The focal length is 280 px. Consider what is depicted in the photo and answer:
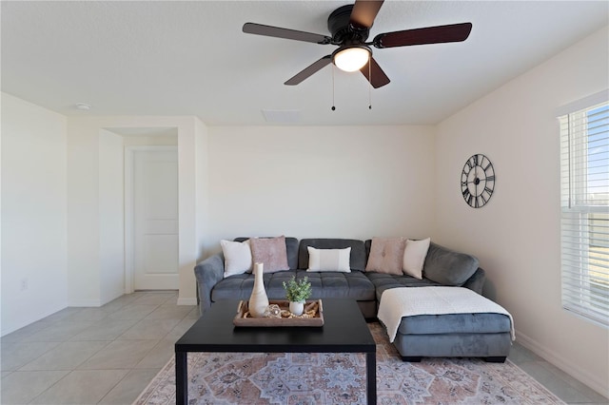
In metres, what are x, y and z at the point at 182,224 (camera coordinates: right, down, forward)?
(-1.53, 0.28, 3.45)

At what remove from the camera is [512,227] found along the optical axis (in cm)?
254

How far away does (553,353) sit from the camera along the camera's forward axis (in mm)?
2150

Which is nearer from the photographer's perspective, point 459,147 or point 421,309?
point 421,309

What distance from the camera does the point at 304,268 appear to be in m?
3.56

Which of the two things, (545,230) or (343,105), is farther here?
(343,105)

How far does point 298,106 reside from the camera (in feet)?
10.3

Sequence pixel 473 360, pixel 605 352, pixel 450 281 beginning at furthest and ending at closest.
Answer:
pixel 450 281 → pixel 473 360 → pixel 605 352

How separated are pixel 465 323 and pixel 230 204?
3024 mm

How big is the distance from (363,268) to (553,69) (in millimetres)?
2585

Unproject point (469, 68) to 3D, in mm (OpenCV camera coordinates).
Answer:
(1370, -1110, 2291)

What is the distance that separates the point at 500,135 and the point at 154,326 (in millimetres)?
3979

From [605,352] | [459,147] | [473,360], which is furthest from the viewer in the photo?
[459,147]

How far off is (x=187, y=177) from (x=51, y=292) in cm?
208

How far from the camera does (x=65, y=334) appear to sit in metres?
2.72

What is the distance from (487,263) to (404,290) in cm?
109

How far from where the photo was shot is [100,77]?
7.88 feet

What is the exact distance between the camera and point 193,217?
345cm

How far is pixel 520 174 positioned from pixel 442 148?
1.39 meters

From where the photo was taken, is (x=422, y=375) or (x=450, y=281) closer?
(x=422, y=375)

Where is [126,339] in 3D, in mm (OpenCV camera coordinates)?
(-1677, 1292, 2594)

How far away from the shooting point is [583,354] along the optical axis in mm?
1923

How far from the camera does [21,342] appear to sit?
2.57 meters
